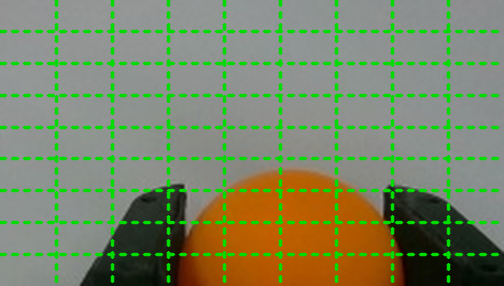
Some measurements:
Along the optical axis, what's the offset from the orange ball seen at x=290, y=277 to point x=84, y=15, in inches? Just about 3.7 in.
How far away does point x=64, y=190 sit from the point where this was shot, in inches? Close to 4.9 in.
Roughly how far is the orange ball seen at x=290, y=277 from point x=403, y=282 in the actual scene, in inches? It's about 0.9 in.
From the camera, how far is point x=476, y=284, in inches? Somewhere near 2.6 in.
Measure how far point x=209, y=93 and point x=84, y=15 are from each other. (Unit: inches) About 1.9 in.
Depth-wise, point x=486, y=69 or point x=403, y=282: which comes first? point x=403, y=282
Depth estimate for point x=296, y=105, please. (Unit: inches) Looks like 5.6 in.
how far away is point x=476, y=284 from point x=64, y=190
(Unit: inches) Somewhere around 3.8 in.
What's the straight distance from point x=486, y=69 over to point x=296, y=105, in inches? Close to 2.3 in.
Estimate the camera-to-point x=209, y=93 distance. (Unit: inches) Around 5.7 in.
